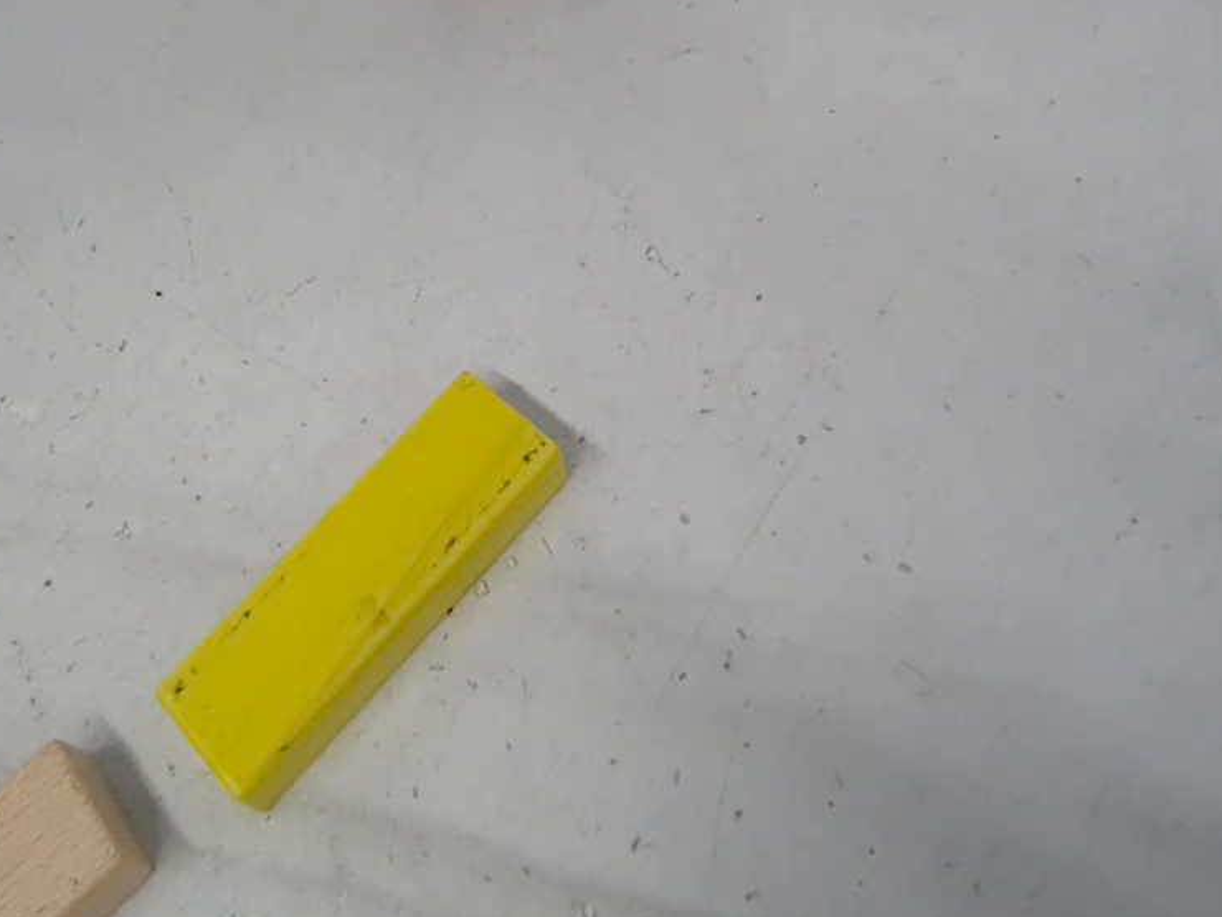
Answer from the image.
- Report the point-to-point distance between the plain beech-coloured rectangular wooden block at 37,868 and the yellow block at 400,551. No need to be exact. Say it as you would aloud.
- Three inches.
- What distance separates the plain beech-coloured rectangular wooden block at 37,868 from the camera? No need to be exact. Say it as you would aloud.
- Eight inches.
- Find the depth of the yellow block at 400,551. No need to be exact. Say it as you would aloud.
- Nine inches.
